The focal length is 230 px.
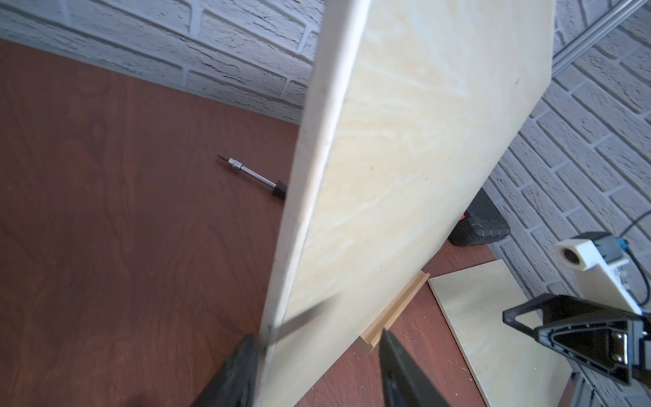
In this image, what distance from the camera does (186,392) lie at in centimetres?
20.9

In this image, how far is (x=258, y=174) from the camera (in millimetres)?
380

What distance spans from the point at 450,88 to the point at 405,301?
0.321 metres

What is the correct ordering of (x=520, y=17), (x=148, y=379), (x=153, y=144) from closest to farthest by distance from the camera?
(x=520, y=17) → (x=148, y=379) → (x=153, y=144)

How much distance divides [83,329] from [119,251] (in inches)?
2.77

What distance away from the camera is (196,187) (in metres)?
0.321

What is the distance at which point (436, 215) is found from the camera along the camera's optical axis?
209 mm

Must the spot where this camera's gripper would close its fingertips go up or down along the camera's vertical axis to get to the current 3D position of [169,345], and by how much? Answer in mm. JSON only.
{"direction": "down", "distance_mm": 72}

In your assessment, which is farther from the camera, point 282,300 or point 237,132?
point 237,132

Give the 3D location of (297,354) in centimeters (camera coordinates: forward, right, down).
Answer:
(12.4, -1.2, 7.4)

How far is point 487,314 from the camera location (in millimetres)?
521

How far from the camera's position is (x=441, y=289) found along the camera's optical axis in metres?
0.481

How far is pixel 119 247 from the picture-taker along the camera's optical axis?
0.787 feet

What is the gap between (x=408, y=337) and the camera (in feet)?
1.231

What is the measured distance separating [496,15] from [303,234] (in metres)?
0.098

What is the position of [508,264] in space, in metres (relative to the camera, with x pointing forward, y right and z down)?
(0.748, 0.619, 0.168)

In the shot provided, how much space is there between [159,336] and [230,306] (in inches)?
2.70

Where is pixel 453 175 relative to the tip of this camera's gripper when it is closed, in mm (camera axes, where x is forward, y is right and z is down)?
(66, 94, -73)

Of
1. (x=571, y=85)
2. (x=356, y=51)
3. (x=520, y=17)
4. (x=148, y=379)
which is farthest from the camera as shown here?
(x=571, y=85)

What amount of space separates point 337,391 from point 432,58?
32.4 centimetres

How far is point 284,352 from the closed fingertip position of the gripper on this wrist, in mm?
21

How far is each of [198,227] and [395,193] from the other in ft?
0.902

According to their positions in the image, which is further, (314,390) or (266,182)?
(266,182)

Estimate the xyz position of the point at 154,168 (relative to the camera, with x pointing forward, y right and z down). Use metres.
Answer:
(0.304, -0.222, -0.053)

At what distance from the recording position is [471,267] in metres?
0.595

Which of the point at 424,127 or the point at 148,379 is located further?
the point at 148,379

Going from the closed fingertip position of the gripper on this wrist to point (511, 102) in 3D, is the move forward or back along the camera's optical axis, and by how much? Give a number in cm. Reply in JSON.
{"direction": "forward", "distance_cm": 6.8}
